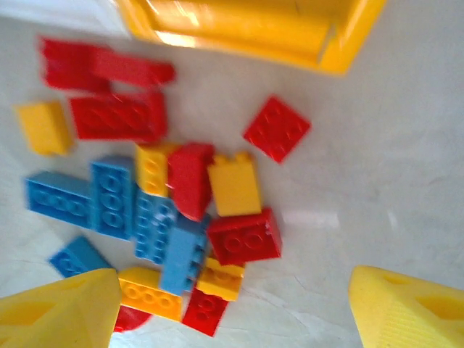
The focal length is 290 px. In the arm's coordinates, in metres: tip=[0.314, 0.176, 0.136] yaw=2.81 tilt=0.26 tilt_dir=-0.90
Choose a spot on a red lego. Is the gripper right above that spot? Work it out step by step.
Red lego: pixel (278, 128)
Where the gripper would land: (269, 172)
Gap right in the image ≈ 0.007 m
Gap up in the image ≈ 0.035 m
Image right, in the arm's axes = (cos(yaw), sin(yaw)) = (cos(2.81), sin(2.81)) = (-0.946, 0.326)
Image up, in the arm's axes = (-sin(yaw), cos(yaw)) = (-0.326, -0.946)
Move = gap right · image right + gap up · image up = 0.007 · (-0.946, 0.326) + 0.035 · (-0.326, -0.946) = (-0.018, -0.031) m
New position = tip + move = (0.314, 0.176) + (-0.018, -0.031) = (0.296, 0.145) m
Distance to move = √((-0.018)² + (-0.031)²) = 0.036 m
Lined up (within 0.02 m)? 0.036 ≥ 0.02, so no
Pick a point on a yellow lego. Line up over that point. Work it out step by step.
Yellow lego: pixel (233, 177)
Where the gripper would land: (269, 172)
Gap right in the image ≈ -0.023 m
Gap up in the image ≈ -0.001 m
Image right, in the arm's axes = (cos(yaw), sin(yaw)) = (cos(2.81), sin(2.81)) = (-0.946, 0.326)
Image up, in the arm's axes = (-sin(yaw), cos(yaw)) = (-0.326, -0.946)
Move = gap right · image right + gap up · image up = -0.023 · (-0.946, 0.326) + (-0.001) · (-0.326, -0.946) = (0.022, -0.007) m
New position = tip + move = (0.314, 0.176) + (0.022, -0.007) = (0.336, 0.169) m
Distance to move = √(0.022² + (-0.007)²) = 0.023 m
Lined up before the move (within 0.02 m)? 0.023 ≥ 0.02, so no
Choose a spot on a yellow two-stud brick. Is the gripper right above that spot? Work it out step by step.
Yellow two-stud brick: pixel (46, 130)
Where the gripper would land: (269, 172)
Gap right in the image ≈ -0.171 m
Gap up in the image ≈ 0.029 m
Image right, in the arm's axes = (cos(yaw), sin(yaw)) = (cos(2.81), sin(2.81)) = (-0.946, 0.326)
Image up, in the arm's axes = (-sin(yaw), cos(yaw)) = (-0.326, -0.946)
Move = gap right · image right + gap up · image up = -0.171 · (-0.946, 0.326) + 0.029 · (-0.326, -0.946) = (0.152, -0.083) m
New position = tip + move = (0.314, 0.176) + (0.152, -0.083) = (0.466, 0.093) m
Distance to move = √(0.152² + (-0.083)²) = 0.173 m
Lined up (within 0.02 m)? 0.173 ≥ 0.02, so no
